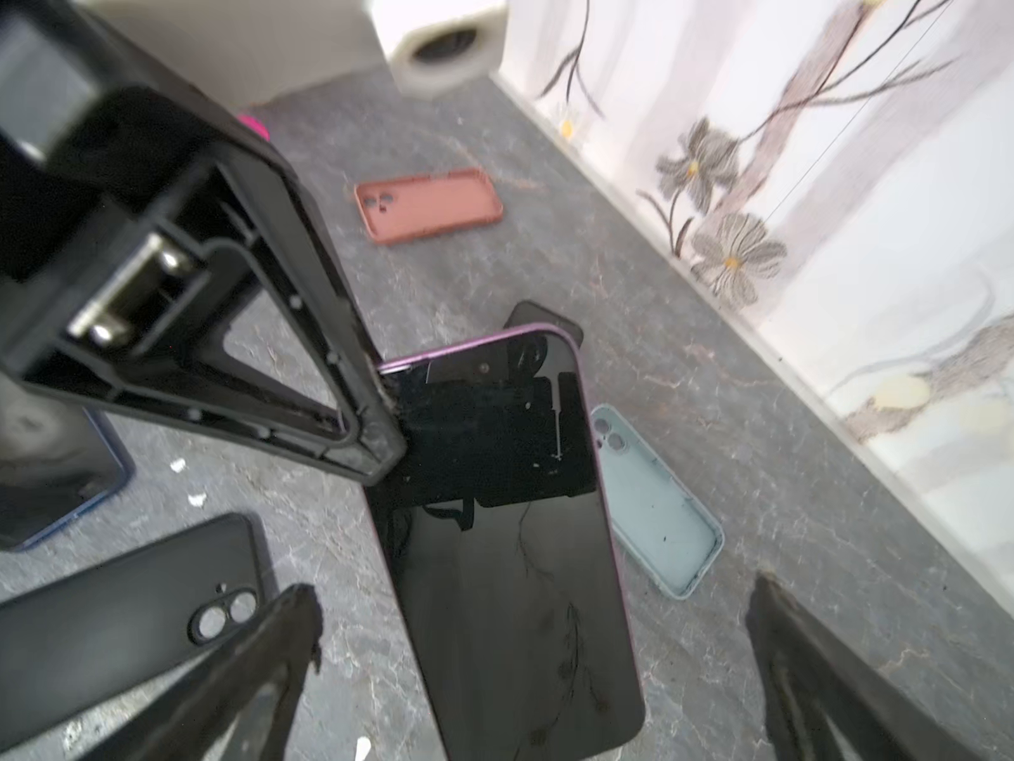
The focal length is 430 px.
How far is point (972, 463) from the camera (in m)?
0.408
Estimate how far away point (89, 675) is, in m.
0.253
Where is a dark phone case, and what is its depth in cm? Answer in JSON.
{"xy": [71, 643], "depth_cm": 25.7}
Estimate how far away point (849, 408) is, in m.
0.473
